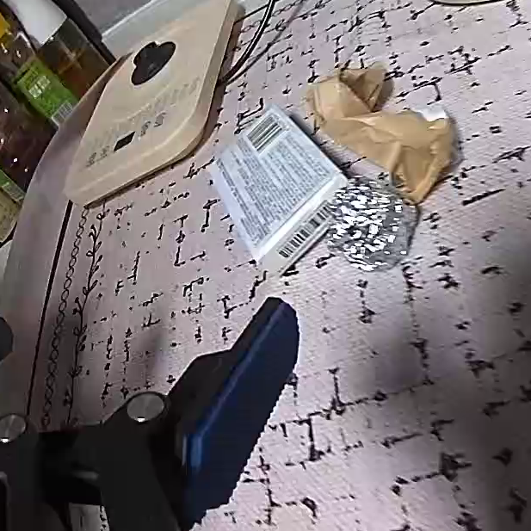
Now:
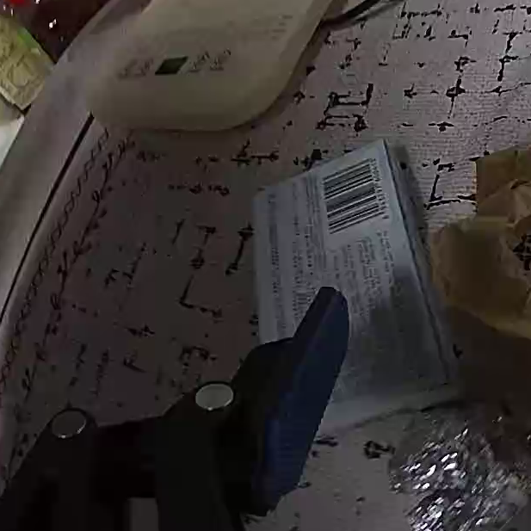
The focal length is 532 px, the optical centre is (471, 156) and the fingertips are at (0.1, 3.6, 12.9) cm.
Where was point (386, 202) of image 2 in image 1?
[285, 124]
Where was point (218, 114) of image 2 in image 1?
[167, 149]
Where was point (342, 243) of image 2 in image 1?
[267, 152]
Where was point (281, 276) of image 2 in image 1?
[239, 190]
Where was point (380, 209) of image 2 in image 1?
[284, 128]
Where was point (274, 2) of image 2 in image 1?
[182, 78]
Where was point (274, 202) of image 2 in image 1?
[220, 162]
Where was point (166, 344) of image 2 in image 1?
[172, 294]
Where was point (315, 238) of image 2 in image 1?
[251, 160]
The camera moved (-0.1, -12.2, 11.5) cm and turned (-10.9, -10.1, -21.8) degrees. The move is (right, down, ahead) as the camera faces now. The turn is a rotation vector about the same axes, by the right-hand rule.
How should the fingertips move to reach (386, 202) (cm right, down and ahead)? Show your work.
Same point in image 1: (285, 124)
Lens distortion: small
With the camera's turn undone = (285, 124) rotated by (10.9, 10.1, 21.8) degrees = (422, -24)
Shift in y = -24 - 202 = -226 px
Pixels from centre = -24 - 156 = -180 px
Depth = (focal length · move down - pixels from centre · move ahead) / shift = (532 · (-12.2) - (-180) · 11.5) / (-226) = (-6490.4 - (-2070)) / (-226) = -4420.4 / (-226) = 19.6 cm
Right of the camera = (x - centre x) · depth / focal length = (386 - 471) · 19.6 / 532 = -3.1 cm
Down from the camera = (y - centre y) · depth / focal length = (202 - 156) · 19.6 / 532 = 1.7 cm
Offset = (right, down, depth) - fingertips = (-3.1, 1.7, 19.6) - (0.1, 3.6, 12.9) = (-3.2, -1.9, 6.7) cm
Between the fingers? no
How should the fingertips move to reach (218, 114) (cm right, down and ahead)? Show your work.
Same point in image 1: (167, 149)
Lens distortion: too large to triangulate
Depth ≈ 24.7 cm
Right of the camera ≈ -12.8 cm
Down from the camera ≈ -2.1 cm
Offset = (right, down, depth) - fingertips = (-12.8, -2.1, 24.7) - (0.1, 3.6, 12.9) = (-12.9, -5.7, 11.8) cm
Between the fingers? no
